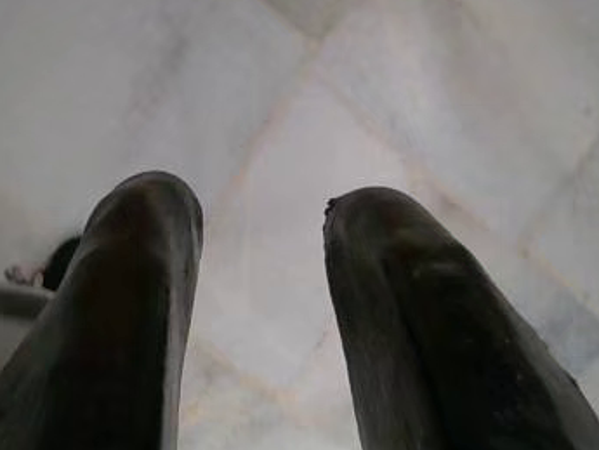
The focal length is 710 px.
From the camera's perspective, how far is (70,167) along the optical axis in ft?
1.981

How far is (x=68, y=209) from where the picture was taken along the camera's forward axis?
607 mm

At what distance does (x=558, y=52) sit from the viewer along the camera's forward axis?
69.8 cm

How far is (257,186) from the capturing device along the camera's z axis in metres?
0.642

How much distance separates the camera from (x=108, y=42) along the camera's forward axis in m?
0.601

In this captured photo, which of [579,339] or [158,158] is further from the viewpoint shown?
[579,339]

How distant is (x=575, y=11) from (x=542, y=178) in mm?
169

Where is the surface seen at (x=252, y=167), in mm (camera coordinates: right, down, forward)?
(-45, -54, 640)

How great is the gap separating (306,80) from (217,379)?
0.945 ft

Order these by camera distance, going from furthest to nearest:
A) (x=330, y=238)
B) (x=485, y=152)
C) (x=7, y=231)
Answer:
(x=485, y=152) → (x=7, y=231) → (x=330, y=238)

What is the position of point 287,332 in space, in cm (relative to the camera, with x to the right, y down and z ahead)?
(-1.4, 9.9, 66.1)

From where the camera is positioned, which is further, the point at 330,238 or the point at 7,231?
the point at 7,231

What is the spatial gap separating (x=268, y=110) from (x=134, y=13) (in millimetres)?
150

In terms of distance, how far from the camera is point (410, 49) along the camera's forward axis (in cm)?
66.4

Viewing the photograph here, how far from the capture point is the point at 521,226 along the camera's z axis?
0.704m

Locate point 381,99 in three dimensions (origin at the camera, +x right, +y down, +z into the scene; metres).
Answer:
(0.075, -0.119, 0.661)

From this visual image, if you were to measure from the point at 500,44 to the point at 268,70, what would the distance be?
9.14 inches

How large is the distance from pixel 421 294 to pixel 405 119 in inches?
24.01

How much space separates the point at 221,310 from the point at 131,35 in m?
0.263

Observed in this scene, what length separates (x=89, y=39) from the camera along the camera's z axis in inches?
23.52

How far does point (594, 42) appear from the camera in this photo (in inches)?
27.81

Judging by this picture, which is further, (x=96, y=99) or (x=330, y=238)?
(x=96, y=99)

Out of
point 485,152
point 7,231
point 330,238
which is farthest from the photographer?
point 485,152
